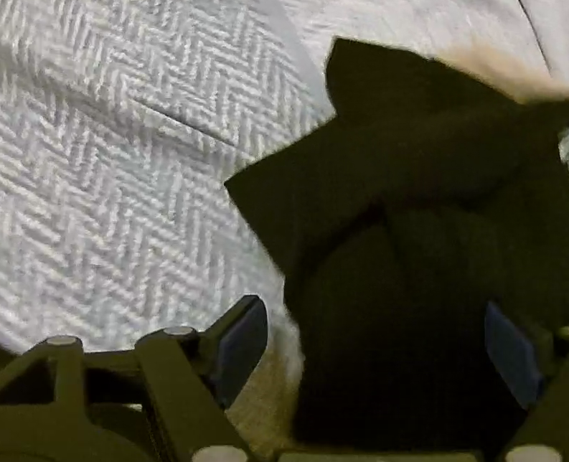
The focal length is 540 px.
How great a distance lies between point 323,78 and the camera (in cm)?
23.3

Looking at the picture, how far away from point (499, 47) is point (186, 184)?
183 millimetres

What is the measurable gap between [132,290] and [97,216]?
0.033 meters

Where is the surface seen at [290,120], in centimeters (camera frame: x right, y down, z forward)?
(0.2, -4.9, 23.9)

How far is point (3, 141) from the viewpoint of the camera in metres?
0.201

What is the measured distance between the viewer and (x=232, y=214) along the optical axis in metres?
0.227

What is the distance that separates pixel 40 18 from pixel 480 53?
219 millimetres

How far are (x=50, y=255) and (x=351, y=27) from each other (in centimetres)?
17.5

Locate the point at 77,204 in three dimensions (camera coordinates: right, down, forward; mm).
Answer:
(-84, -9, 207)

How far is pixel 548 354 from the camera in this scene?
93 mm

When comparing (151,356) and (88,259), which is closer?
(151,356)

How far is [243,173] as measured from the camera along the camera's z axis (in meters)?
0.225

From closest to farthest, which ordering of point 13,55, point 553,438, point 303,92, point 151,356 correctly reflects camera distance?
point 553,438 → point 151,356 → point 13,55 → point 303,92

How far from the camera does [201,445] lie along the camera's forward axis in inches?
2.74

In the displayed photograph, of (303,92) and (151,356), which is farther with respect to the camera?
(303,92)

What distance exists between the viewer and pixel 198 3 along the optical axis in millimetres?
228

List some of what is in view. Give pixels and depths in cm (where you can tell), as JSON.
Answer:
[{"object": "crumpled black garment", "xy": [532, 235]}, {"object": "grey herringbone bedspread", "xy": [66, 120], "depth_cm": 20.9}]

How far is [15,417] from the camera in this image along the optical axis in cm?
7.1
